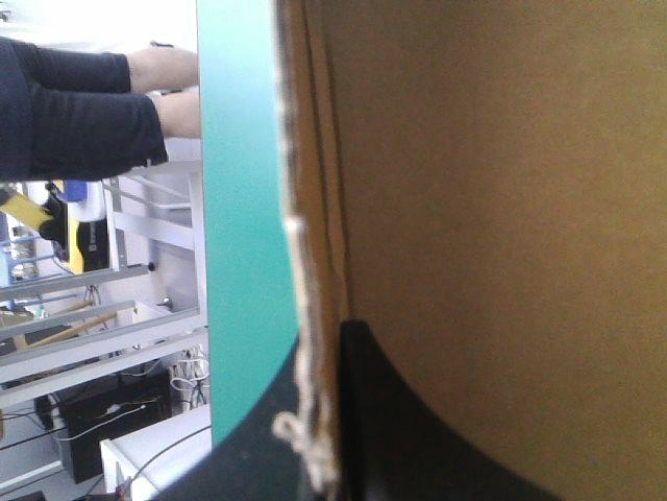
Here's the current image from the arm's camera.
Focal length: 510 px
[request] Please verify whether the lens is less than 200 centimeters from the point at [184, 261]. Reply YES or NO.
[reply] NO
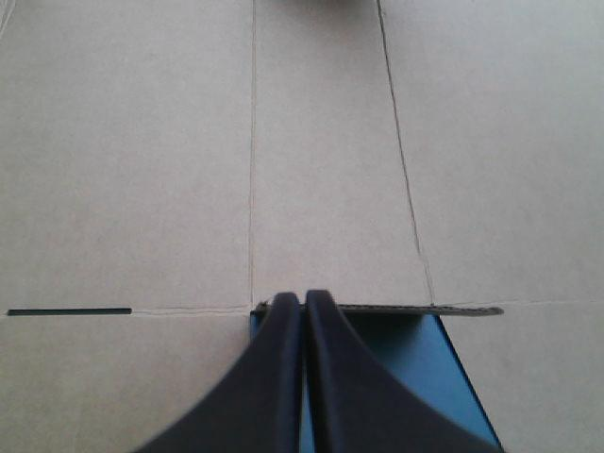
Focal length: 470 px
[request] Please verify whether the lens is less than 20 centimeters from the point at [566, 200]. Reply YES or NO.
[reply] NO
